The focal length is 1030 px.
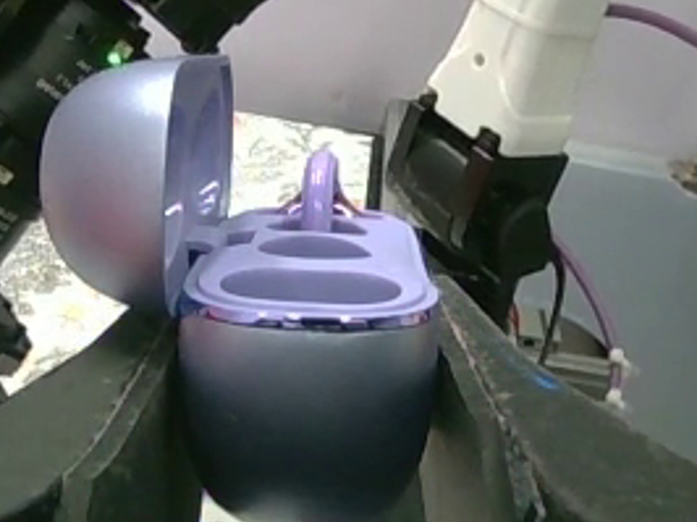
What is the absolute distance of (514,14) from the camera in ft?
1.57

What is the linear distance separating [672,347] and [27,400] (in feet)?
2.01

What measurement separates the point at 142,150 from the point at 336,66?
759mm

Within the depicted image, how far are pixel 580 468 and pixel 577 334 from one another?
0.58 meters

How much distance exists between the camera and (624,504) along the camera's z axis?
6.9cm

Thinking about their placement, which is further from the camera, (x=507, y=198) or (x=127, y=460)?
(x=507, y=198)

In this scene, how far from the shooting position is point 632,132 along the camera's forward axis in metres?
0.86

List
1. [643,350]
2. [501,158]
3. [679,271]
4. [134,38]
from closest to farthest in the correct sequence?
1. [134,38]
2. [501,158]
3. [643,350]
4. [679,271]

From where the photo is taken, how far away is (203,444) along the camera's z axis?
0.350 feet

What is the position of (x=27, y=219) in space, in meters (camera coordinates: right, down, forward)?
(-0.104, -0.014, 0.331)

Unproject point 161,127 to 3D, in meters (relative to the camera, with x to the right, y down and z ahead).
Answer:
(-0.019, -0.013, 0.101)

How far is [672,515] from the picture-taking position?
0.07m

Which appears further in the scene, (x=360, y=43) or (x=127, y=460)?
(x=360, y=43)

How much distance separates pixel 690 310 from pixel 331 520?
63.6 centimetres

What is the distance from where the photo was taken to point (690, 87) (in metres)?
0.83

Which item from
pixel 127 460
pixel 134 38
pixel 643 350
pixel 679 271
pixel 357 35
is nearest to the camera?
pixel 127 460

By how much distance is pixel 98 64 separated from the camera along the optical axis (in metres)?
0.32

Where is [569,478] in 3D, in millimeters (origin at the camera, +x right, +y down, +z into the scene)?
(16, 16, 77)

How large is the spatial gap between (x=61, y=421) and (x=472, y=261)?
1.508 feet

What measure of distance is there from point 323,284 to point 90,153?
0.03 metres

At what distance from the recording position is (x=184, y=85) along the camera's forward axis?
0.11m

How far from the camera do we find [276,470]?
10.2cm
